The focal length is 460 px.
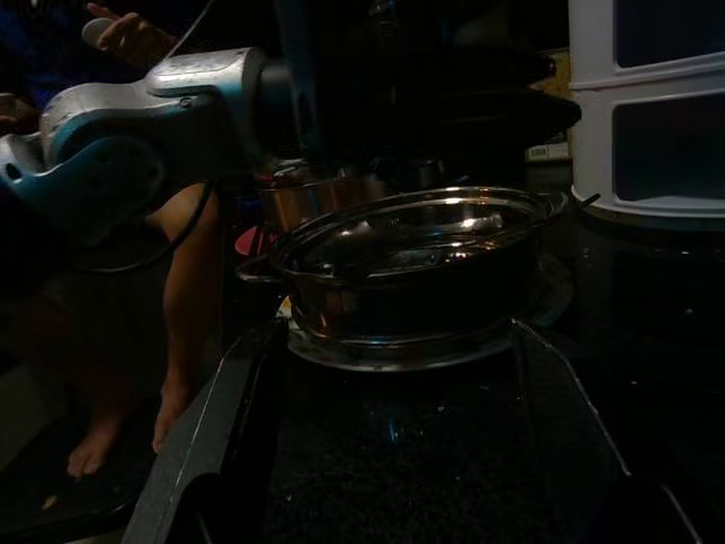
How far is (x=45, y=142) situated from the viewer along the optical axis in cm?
18.8

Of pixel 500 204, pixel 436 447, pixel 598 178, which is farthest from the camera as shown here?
pixel 598 178

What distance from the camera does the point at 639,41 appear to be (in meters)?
0.354

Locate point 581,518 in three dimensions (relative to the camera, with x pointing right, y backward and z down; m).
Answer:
(0.035, -0.072, 0.042)

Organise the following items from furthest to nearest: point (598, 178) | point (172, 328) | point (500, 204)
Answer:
1. point (172, 328)
2. point (598, 178)
3. point (500, 204)

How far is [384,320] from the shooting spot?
0.241 metres

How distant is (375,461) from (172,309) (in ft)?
2.584

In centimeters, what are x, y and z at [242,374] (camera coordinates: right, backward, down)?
(-2.1, -8.1, 2.1)

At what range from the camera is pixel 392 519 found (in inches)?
6.19

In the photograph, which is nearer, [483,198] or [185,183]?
[185,183]

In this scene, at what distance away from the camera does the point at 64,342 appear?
3.295 ft

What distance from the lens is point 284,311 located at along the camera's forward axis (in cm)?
31.3

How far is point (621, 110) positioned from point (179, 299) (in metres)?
0.775

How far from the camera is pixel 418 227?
1.143ft

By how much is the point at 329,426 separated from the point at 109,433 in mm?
1066

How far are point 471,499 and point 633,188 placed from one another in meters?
0.331

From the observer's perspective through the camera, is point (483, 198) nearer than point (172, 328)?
Yes

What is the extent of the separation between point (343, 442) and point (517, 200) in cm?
19.9

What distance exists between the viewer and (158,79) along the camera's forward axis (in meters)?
0.199

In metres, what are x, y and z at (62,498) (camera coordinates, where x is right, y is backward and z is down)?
(-0.597, -0.925, 0.492)

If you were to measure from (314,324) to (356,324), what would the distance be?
0.032 meters

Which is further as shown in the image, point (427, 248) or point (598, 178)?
point (598, 178)

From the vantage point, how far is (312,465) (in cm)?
19.0
